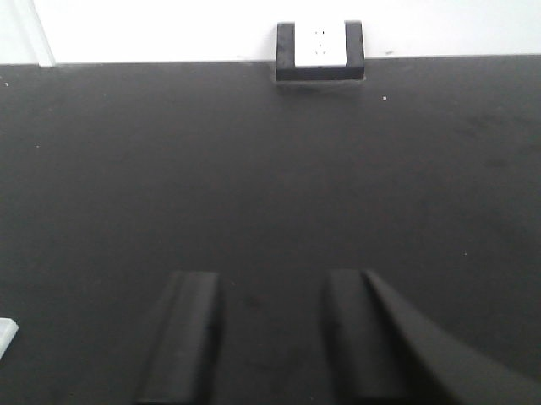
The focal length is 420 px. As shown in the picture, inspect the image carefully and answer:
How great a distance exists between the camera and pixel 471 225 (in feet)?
1.442

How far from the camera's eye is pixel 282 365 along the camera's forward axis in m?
0.332

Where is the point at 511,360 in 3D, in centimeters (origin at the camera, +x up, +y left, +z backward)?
(-13.4, -18.7, -32.9)

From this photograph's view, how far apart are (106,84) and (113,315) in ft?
1.558

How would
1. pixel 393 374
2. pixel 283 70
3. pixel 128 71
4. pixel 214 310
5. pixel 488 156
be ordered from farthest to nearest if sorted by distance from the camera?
pixel 128 71 > pixel 283 70 > pixel 488 156 > pixel 214 310 > pixel 393 374

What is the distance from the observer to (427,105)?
0.630m

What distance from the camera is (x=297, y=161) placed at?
535 mm

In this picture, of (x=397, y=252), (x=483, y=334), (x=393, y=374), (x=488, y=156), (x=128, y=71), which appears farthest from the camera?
(x=128, y=71)

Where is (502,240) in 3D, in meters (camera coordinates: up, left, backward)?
(-0.052, -0.231, -0.422)

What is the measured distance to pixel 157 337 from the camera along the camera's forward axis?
8.5 cm

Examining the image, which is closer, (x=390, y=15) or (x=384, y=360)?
(x=384, y=360)

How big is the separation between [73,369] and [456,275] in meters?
0.340

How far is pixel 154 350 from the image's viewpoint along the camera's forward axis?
0.264ft

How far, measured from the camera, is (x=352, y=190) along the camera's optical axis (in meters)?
0.488

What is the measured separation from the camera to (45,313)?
14.82 inches

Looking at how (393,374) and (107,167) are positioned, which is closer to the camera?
(393,374)

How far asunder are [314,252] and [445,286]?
124 mm

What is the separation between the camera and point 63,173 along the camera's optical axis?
0.534 m

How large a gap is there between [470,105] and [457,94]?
3.7 cm

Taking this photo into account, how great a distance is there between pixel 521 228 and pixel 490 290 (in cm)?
9.7

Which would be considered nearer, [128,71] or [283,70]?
[283,70]

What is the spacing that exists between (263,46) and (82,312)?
0.556 metres

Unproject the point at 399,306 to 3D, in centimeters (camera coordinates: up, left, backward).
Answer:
(-2.6, -2.8, -9.3)
